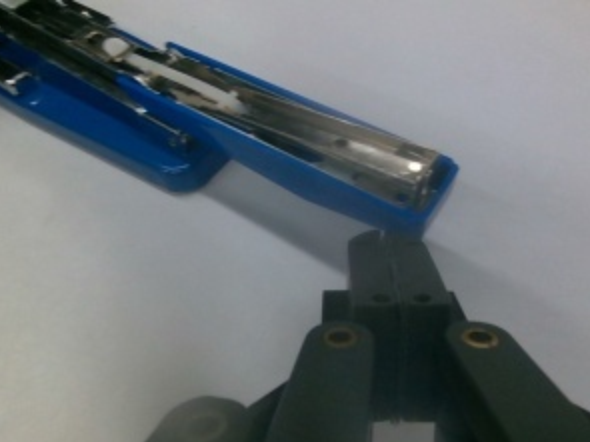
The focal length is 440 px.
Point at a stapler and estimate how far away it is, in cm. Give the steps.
Position in the image: (171, 115)
Edge pixels: (150, 181), (202, 55)
Size in pixels = √((202 - 150)² + (181 - 55)²) = 136 px
True size ≈ 4.8 cm
Distance from the camera = focal length × true size / size in pixels = 440 × 4.8 / 136 = 15.5 cm
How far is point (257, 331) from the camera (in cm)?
13.2
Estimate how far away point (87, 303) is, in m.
0.136
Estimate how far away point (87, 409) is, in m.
0.120
